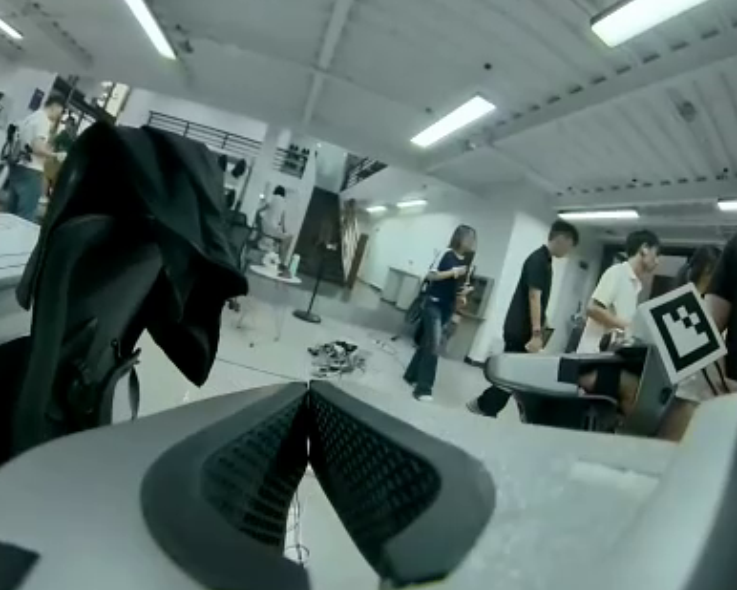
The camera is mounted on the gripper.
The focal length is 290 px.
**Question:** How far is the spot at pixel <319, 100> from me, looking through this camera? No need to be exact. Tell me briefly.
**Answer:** 3.2 m from the camera.

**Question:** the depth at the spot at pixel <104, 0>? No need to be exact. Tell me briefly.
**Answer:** Estimated at 1.2 m.

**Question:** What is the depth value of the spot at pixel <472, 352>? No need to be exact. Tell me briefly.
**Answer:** Roughly 4.7 m from the viewpoint.

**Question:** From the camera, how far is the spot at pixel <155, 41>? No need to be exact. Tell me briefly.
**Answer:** Close to 1.6 m.

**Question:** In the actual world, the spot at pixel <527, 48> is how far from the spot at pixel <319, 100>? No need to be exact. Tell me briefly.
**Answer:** Somewhere around 2.6 m.

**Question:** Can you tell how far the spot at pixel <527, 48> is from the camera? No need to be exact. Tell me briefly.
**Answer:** 1.6 m, roughly.

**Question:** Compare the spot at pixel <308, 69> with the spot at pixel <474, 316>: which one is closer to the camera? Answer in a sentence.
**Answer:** The spot at pixel <308, 69> sits closer.

